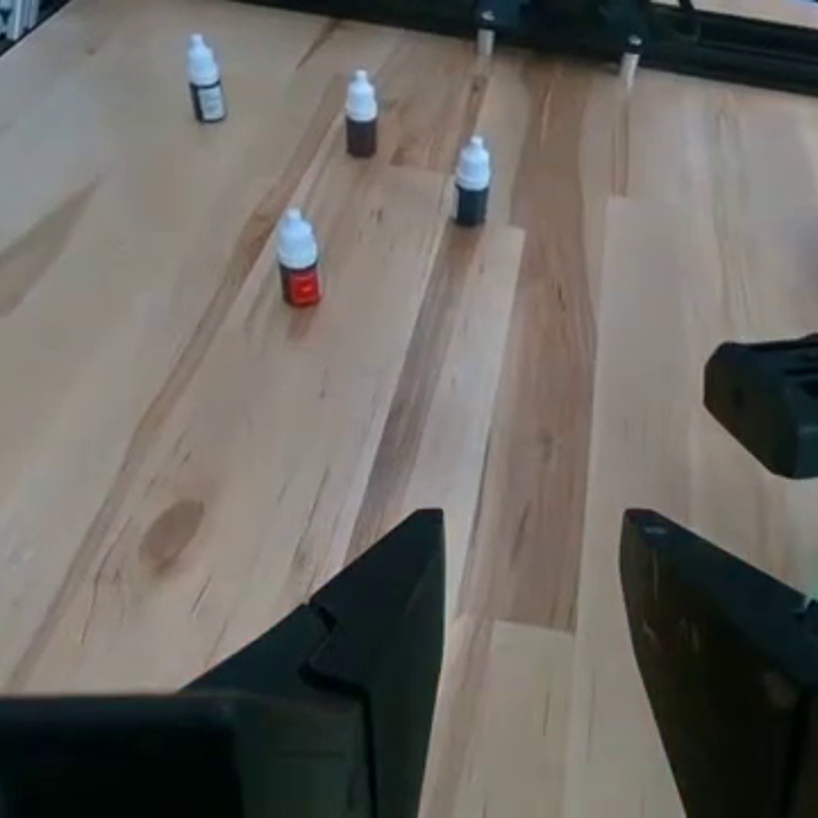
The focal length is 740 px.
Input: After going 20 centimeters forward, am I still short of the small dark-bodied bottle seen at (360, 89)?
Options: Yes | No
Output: Yes
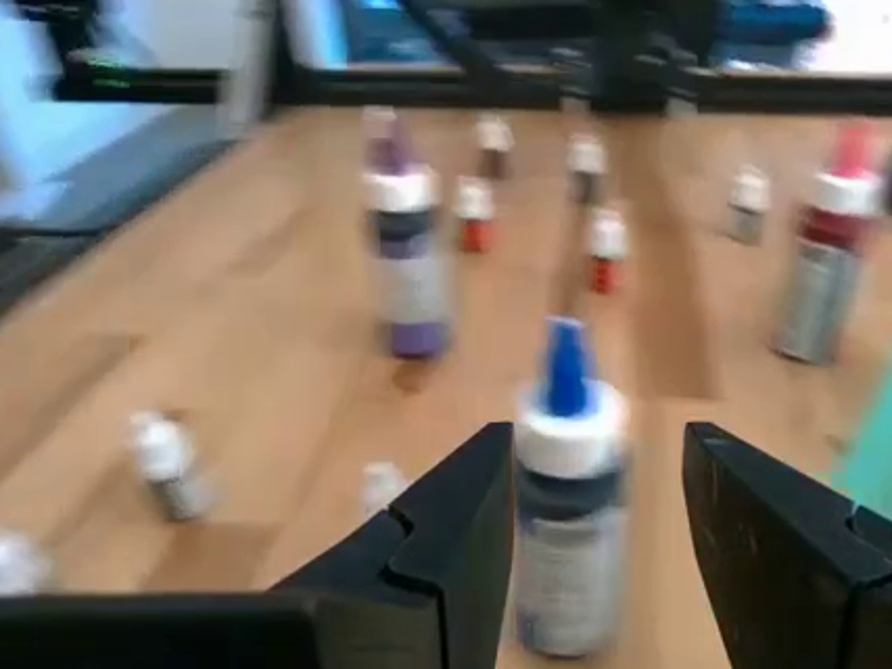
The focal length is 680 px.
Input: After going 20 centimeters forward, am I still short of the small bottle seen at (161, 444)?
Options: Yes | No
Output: No
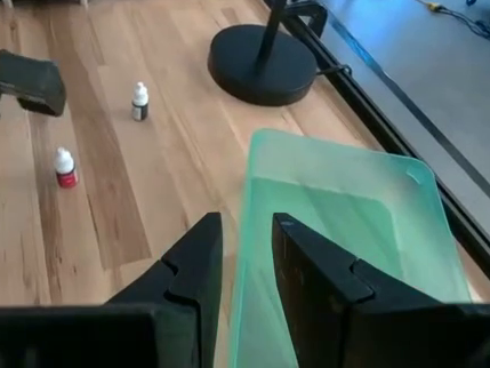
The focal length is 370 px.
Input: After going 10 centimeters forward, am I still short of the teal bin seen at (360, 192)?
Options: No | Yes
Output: Yes
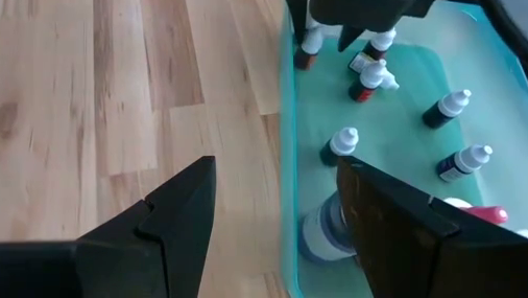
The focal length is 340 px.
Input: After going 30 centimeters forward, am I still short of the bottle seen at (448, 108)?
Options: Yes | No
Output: No
